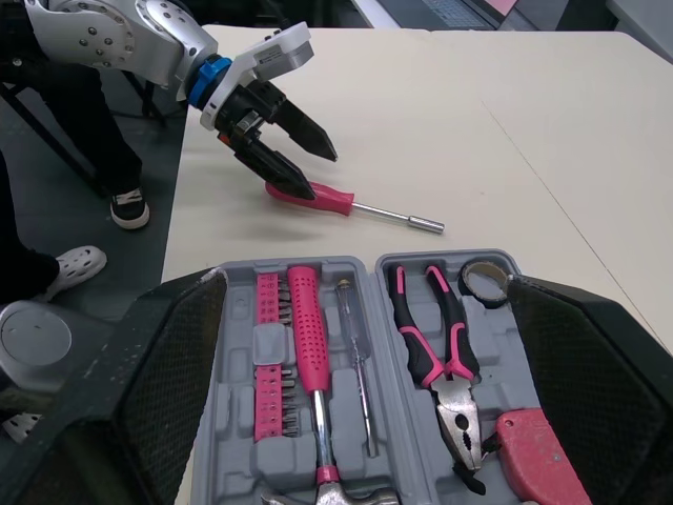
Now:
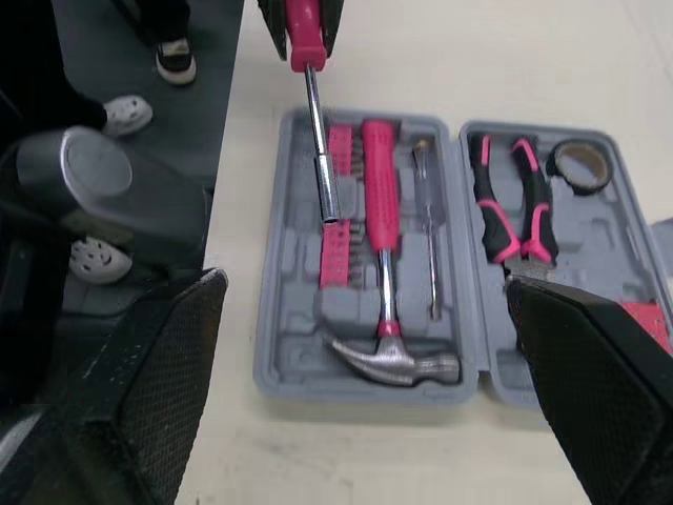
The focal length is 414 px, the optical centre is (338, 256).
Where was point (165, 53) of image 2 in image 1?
[119, 202]
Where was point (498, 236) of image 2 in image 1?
[422, 360]
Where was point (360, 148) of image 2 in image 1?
[286, 294]
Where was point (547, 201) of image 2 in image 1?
[462, 319]
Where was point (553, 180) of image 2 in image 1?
[464, 298]
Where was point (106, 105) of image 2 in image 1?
[59, 258]
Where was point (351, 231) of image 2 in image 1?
[283, 377]
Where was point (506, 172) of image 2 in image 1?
[422, 296]
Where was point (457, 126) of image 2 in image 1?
[373, 261]
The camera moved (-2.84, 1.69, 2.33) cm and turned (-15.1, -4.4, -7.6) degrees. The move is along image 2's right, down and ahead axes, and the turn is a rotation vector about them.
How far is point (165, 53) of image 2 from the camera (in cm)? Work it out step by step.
Match in image 1: (119, 202)
Lens distortion: small
With the camera's turn undone = (119, 202) rotated by (15.1, 4.4, 7.6) degrees = (159, 60)
Parallax in y = 60 − 53 = 7 px, too small to triangulate
Depth by eye ≈ 118.8 cm
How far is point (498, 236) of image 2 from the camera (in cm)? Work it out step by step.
Match in image 1: (422, 360)
Lens distortion: small
With the camera's turn undone = (422, 360) rotated by (15.1, 4.4, 7.6) degrees = (445, 262)
Parallax in x = 445 − 498 = -53 px
Pixels from centre = 445 − 338 = 107 px
Depth = (focal length × move right − pixels from centre × move ahead) / parallax = (414 × (-2.84) − 107 × 2.33) / (-53) = (-1175.76 − 249.31) / (-53) = -1425.07 / (-53) = 26.9 cm
